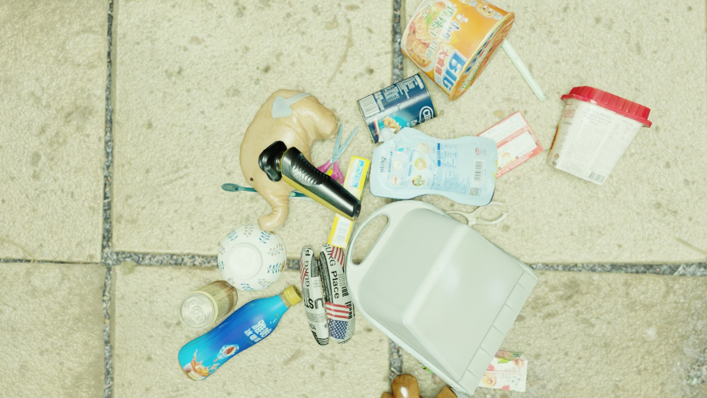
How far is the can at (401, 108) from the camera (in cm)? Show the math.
Edge pixels: (364, 122), (430, 93)
Physical size ≈ 11.2 cm
Size in pixels = sqrt((430 - 364)^2 + (122 - 93)^2) = 72 px
Focal length ≈ 510 px
Depth = focal length * physical size / size in pixels = 510 * 11.2 / 72 = 79.3 cm
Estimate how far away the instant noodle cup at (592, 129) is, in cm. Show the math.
Edge pixels: (562, 95), (650, 127)
Physical size ≈ 14.0 cm
Size in pixels = sqrt((650 - 562)^2 + (127 - 95)^2) = 94 px
Depth = focal length * physical size / size in pixels = 510 * 14.0 / 94 = 76.0 cm
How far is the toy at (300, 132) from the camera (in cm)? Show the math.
Edge pixels: (328, 108), (259, 226)
Physical size ≈ 21.8 cm
Size in pixels = sqrt((328 - 259)^2 + (226 - 108)^2) = 137 px
Depth = focal length * physical size / size in pixels = 510 * 21.8 / 137 = 81.2 cm
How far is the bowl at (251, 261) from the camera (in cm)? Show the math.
Edge pixels: (217, 257), (286, 257)
Physical size ≈ 11.2 cm
Size in pixels = 286 - 217 = 69 px
Depth = focal length * physical size / size in pixels = 510 * 11.2 / 69 = 82.8 cm
